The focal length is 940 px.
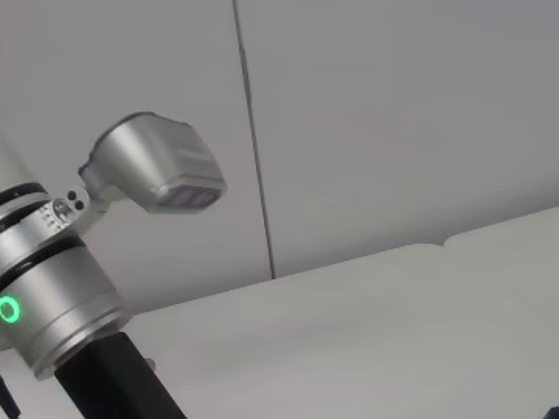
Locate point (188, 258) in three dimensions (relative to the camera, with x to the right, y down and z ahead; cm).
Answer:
(-8.5, 4.6, 88.2)

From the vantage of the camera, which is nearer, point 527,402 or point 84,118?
point 527,402

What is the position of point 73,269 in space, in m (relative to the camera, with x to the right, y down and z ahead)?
(-0.106, 0.031, 0.493)

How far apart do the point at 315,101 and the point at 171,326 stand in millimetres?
243

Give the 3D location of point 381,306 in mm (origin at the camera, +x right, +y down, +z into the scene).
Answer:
(90, 86, 826)

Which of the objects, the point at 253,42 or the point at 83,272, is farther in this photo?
the point at 253,42

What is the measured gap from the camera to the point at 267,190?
2.892 feet

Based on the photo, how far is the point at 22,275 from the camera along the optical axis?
48.5 cm

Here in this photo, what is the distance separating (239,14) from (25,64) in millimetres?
184

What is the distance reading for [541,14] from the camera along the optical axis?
903 millimetres

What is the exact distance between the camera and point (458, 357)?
0.730m

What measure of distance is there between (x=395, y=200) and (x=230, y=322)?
21.3cm

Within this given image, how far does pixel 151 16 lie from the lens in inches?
31.26

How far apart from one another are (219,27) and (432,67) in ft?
0.695

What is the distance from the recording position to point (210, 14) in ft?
2.648

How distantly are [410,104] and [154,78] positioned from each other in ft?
0.813

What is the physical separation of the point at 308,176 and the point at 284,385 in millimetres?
235

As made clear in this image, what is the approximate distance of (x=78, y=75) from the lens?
2.606ft

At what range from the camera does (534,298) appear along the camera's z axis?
80.4 cm

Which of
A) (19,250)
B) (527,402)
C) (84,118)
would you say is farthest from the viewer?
(84,118)

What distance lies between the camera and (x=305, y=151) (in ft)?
2.883

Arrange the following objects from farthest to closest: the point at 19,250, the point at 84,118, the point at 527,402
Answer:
1. the point at 84,118
2. the point at 527,402
3. the point at 19,250
